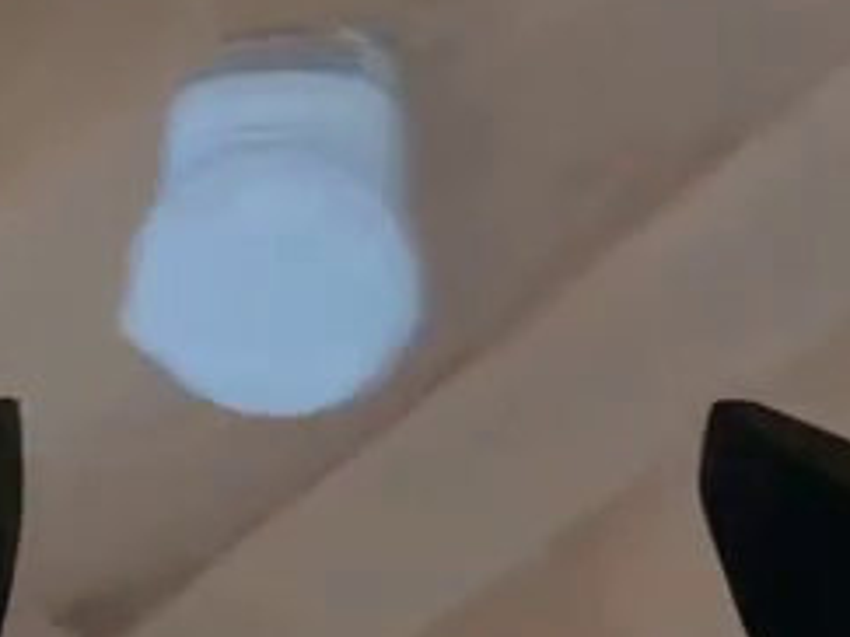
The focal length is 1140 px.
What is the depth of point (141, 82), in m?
0.230
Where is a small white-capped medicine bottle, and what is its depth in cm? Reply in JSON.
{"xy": [271, 264], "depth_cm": 15.3}
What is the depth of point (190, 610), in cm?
27.3
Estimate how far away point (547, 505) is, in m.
0.256
